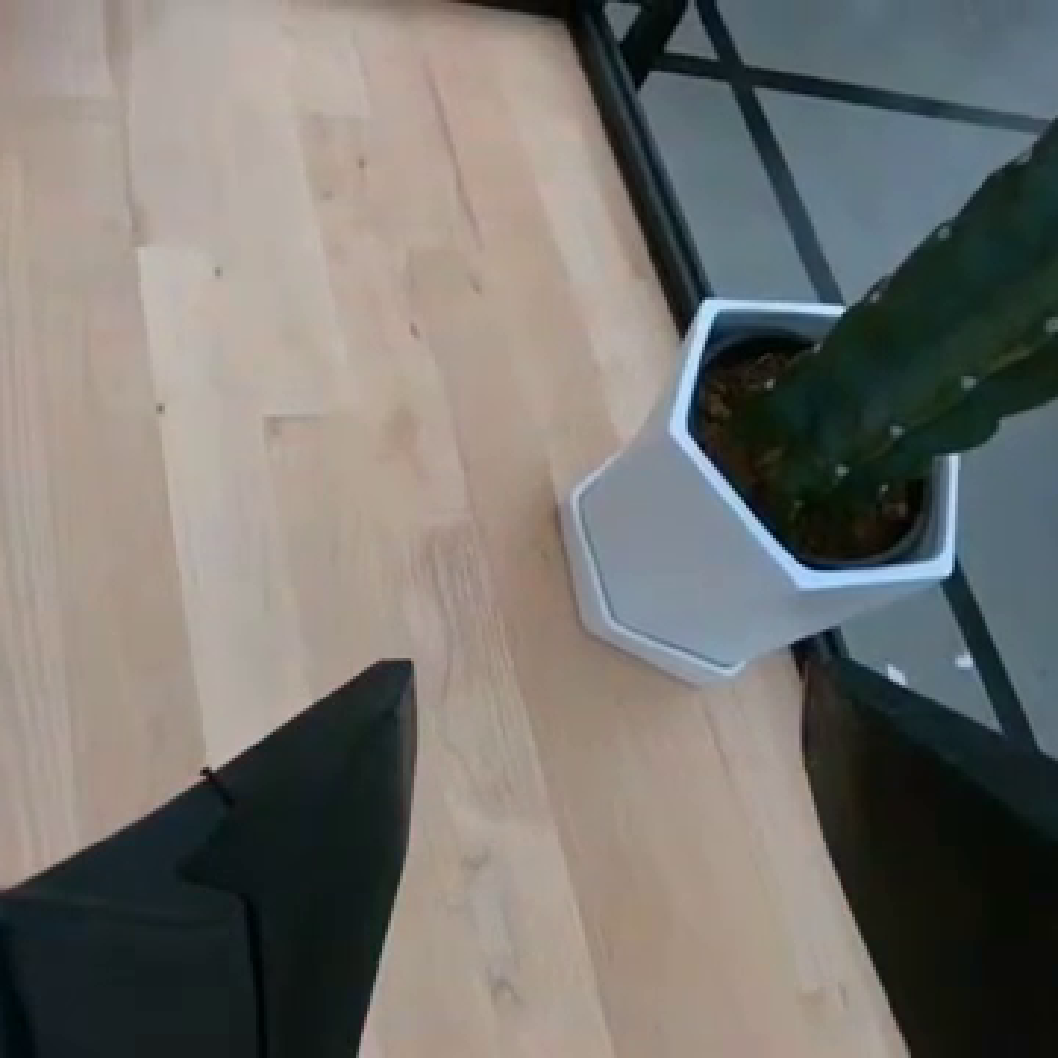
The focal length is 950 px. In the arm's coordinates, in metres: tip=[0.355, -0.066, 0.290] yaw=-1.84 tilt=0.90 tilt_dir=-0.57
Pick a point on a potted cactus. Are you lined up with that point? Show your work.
Potted cactus: pixel (1044, 265)
Spot straight below the gripper: (271, 931)
Gap right in the picture: about 0.166 m
Gap up in the picture: about 0.160 m
Picture right, in the arm's axes = (cos(yaw), sin(yaw)) = (cos(-1.84), sin(-1.84)) = (-0.266, -0.964)
Picture up, in the arm's axes = (-sin(yaw), cos(yaw)) = (0.964, -0.266)
Move = gap right * picture right + gap up * picture up = 0.166 * (-0.266, -0.964) + 0.160 * (0.964, -0.266) = (0.110, -0.203) m
Target = tip + move = (0.355, -0.066) + (0.110, -0.203) = (0.465, -0.269) m
Length of the move = sqrt(0.110^2 + (-0.203)^2) = 0.231 m
Lined up (within 0.02 m)? 0.231 >= 0.02, so no
